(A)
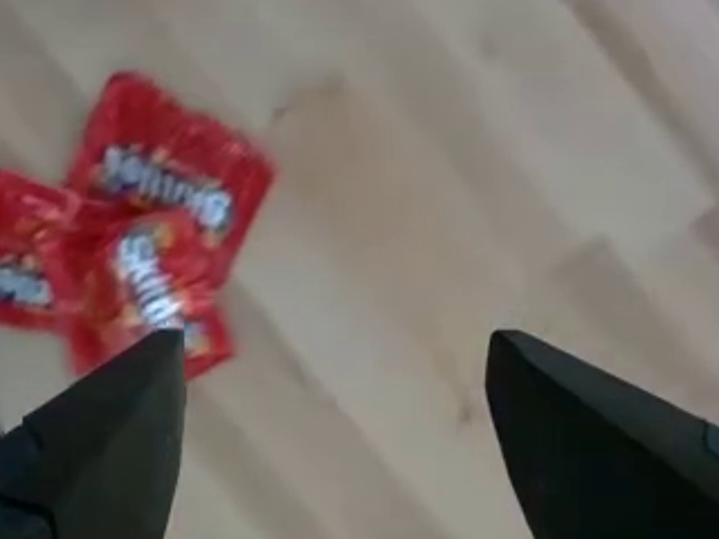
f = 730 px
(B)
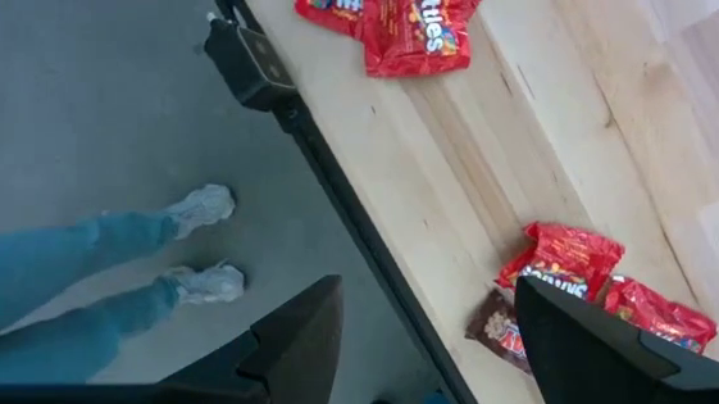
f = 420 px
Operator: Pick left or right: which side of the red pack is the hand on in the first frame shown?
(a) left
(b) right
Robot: b
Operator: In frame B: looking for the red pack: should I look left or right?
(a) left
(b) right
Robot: b
